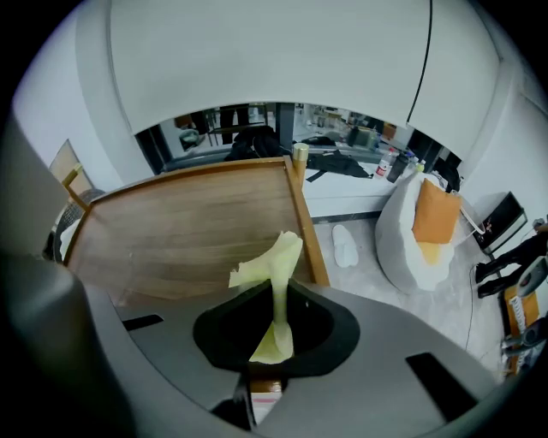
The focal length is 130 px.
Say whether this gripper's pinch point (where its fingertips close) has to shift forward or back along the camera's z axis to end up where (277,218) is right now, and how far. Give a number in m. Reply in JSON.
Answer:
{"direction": "forward", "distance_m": 0.052}

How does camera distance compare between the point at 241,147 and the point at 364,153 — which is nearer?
the point at 241,147

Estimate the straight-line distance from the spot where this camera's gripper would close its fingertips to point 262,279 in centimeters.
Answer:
1.0

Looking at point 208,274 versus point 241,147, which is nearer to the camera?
point 208,274

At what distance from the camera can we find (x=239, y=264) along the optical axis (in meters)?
0.122

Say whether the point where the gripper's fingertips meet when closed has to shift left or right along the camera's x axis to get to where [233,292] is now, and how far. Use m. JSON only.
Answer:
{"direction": "left", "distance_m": 0.025}

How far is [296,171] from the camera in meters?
0.210

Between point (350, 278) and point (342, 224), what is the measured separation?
0.412 metres

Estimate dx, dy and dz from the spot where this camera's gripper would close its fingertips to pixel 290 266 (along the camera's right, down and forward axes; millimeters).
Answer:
(16, -10, 3)

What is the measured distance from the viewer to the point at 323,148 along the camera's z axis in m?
0.868

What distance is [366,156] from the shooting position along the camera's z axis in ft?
2.843

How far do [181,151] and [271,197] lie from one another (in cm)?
132.7

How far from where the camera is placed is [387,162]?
2.151 ft

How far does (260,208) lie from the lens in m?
0.169

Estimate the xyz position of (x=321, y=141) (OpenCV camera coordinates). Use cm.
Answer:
(33.7, -62.1, 94.0)

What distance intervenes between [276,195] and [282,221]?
46 mm

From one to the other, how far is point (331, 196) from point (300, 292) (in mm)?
785

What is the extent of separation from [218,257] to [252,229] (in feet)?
0.161

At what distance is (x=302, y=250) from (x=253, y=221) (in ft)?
0.224

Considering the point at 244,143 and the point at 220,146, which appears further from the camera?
the point at 220,146

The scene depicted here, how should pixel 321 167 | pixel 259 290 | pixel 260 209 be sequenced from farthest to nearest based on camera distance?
1. pixel 321 167
2. pixel 260 209
3. pixel 259 290

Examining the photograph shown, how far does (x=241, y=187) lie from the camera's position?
0.193m

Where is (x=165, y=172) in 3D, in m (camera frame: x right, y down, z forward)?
(-0.813, -0.323, 0.715)

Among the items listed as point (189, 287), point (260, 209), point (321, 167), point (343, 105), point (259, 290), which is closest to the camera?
point (259, 290)

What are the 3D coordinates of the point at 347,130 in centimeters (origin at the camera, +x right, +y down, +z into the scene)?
(65.2, -85.1, 103.7)

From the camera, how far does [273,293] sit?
96mm

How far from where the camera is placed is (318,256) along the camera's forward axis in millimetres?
112
